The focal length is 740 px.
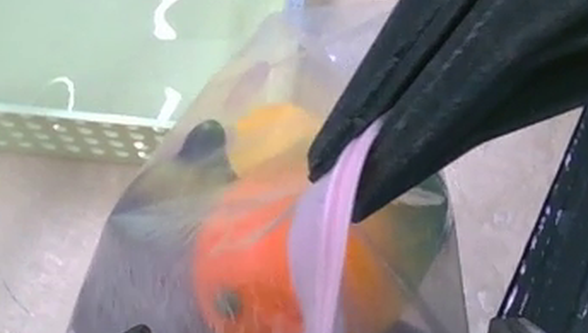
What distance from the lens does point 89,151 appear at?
0.475m

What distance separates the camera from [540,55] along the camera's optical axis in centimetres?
10.6

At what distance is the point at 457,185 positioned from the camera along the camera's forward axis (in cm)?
49.3

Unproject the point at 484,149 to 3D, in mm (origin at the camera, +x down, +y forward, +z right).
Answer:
(-12, 506, 134)

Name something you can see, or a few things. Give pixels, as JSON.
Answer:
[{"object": "zip-top bag", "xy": [199, 308]}]

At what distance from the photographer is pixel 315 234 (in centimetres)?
11.8

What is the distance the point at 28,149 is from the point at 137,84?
0.083m

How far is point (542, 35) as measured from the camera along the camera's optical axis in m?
0.098

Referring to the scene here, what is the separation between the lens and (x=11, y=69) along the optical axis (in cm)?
51.7

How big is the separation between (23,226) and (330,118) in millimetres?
399

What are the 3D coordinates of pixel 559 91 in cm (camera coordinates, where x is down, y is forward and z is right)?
(-1.3, 12.7, 4.7)

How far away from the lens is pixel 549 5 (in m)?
0.096

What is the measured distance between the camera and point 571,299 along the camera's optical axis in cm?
46.0
